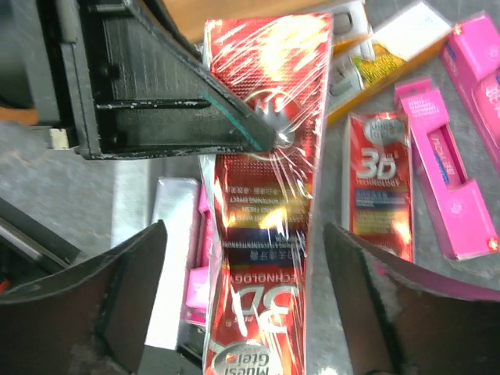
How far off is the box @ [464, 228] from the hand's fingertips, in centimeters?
22.2 cm
